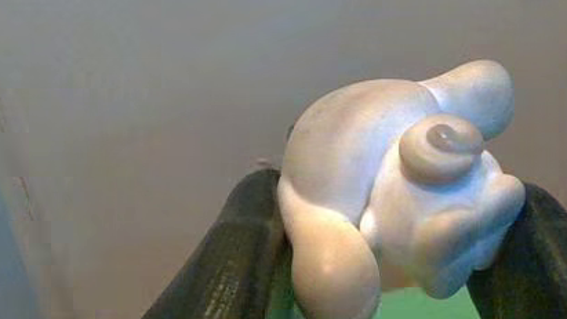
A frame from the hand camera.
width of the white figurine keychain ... 3.4cm
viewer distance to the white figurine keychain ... 8.0cm
